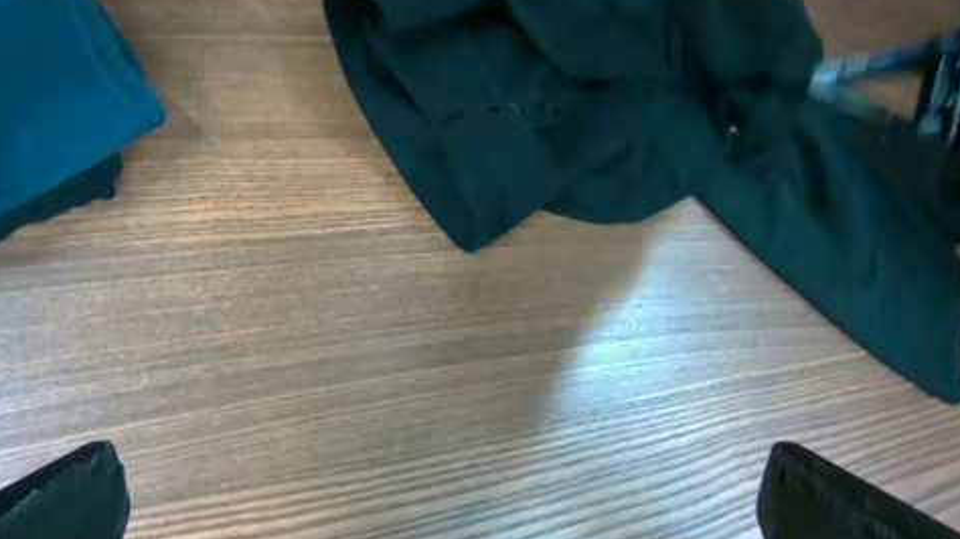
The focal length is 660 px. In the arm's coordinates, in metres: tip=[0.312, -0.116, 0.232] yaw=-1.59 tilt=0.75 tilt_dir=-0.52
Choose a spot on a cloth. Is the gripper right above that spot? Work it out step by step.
Cloth: at (576, 75)
Going straight down, the gripper lands at: (232, 396)
Gap right in the image ≈ 0.194 m
Gap up in the image ≈ 0.199 m
Image right, in the arm's axes = (cos(yaw), sin(yaw)) = (cos(-1.59), sin(-1.59)) = (-0.019, -1.000)
Image up, in the arm's axes = (-sin(yaw), cos(yaw)) = (1.000, -0.019)
Move = gap right * image right + gap up * image up = 0.194 * (-0.019, -1.000) + 0.199 * (1.000, -0.019) = (0.195, -0.198) m
New position = tip + move = (0.312, -0.116) + (0.195, -0.198) = (0.507, -0.314) m
Distance to move = sqrt(0.195^2 + (-0.198)^2) = 0.278 m
Lined up (within 0.02 m)? 0.278 >= 0.02, so no
